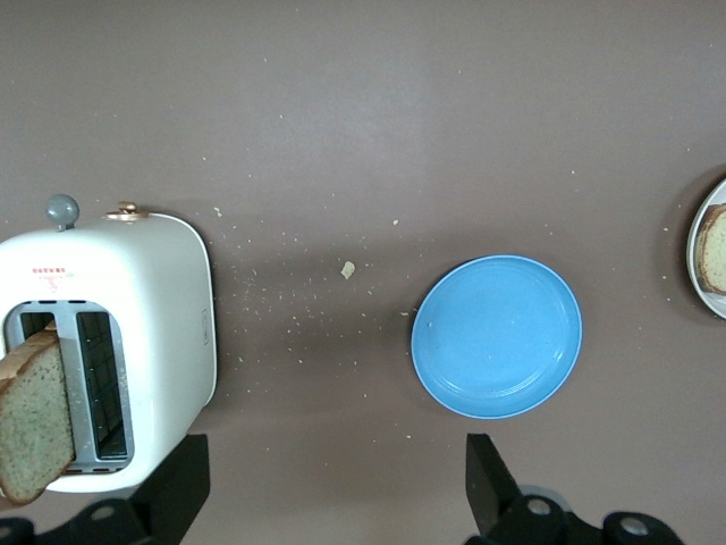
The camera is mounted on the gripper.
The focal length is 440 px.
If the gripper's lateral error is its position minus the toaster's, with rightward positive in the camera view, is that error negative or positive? positive
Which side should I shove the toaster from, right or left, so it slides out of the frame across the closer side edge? right
